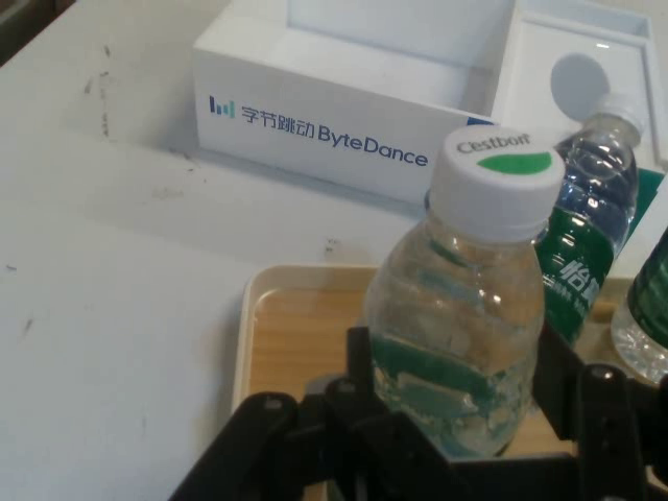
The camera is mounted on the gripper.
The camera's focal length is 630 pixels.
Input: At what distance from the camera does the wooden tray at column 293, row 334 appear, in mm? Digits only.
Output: 349
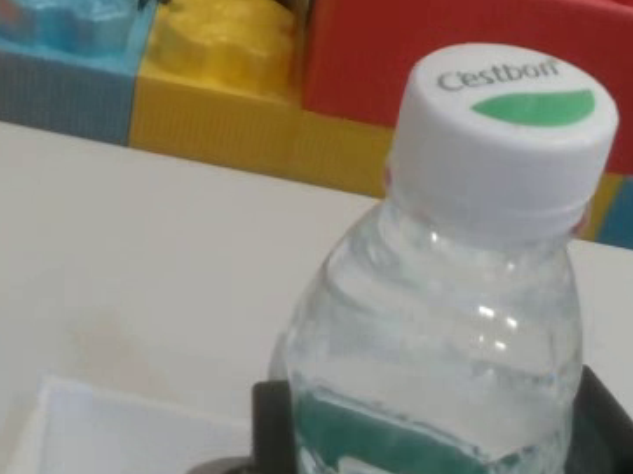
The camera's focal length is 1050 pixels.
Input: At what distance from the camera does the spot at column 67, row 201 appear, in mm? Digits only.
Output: 608
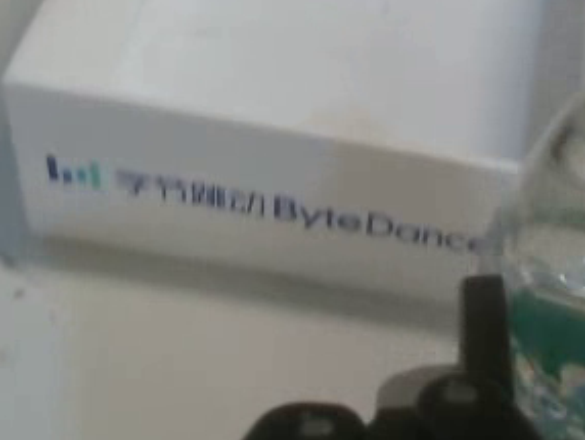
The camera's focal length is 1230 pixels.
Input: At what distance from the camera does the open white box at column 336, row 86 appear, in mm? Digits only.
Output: 508
